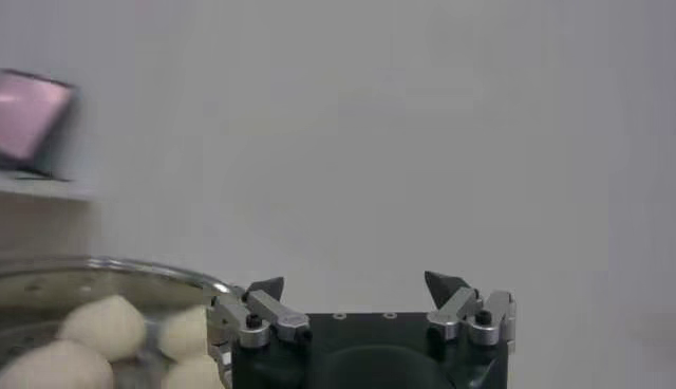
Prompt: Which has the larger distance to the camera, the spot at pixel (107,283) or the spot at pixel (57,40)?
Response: The spot at pixel (57,40) is further.

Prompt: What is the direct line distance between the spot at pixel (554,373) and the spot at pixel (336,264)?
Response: 36.3 cm or so.

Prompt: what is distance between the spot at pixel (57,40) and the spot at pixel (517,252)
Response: Estimated: 131.2 cm.

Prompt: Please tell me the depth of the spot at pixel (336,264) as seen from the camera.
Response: 62.5 cm.

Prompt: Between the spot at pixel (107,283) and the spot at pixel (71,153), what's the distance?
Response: 70.3 cm or so.

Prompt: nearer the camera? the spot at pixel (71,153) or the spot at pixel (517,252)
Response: The spot at pixel (517,252), by the look of it.

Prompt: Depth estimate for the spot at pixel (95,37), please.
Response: It's about 95.0 cm away.

